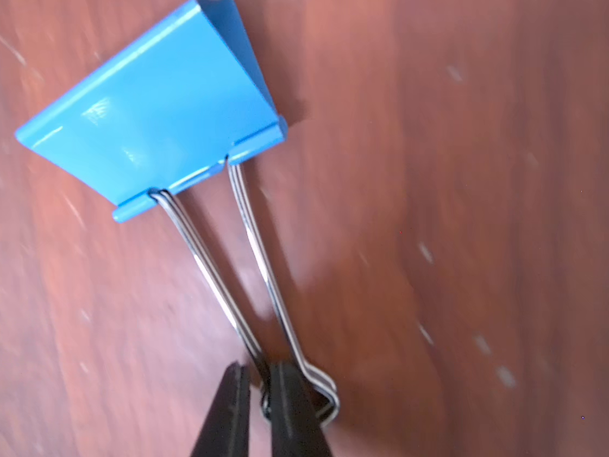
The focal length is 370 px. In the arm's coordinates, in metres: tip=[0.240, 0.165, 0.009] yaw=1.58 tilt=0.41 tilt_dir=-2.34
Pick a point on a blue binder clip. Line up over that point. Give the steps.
Blue binder clip: pixel (154, 112)
Where the gripper would land: (267, 387)
Offset right in the picture ≈ -0.022 m
Offset up in the picture ≈ 0.066 m
Picture right, in the arm's axes = (cos(yaw), sin(yaw)) = (cos(1.58), sin(1.58)) = (-0.009, 1.000)
Picture up, in the arm's axes = (-sin(yaw), cos(yaw)) = (-1.000, -0.009)
Move = offset right × picture right + offset up × picture up = -0.022 × (-0.009, 1.000) + 0.066 × (-1.000, -0.009) = (-0.066, -0.023) m
Goal = tip + move = (0.240, 0.165) + (-0.066, -0.023) = (0.174, 0.142) m
Distance to move = √((-0.066)² + (-0.023)²) = 0.070 m
Lined up before the move (within 0.02 m)? 0.070 ≥ 0.02, so no
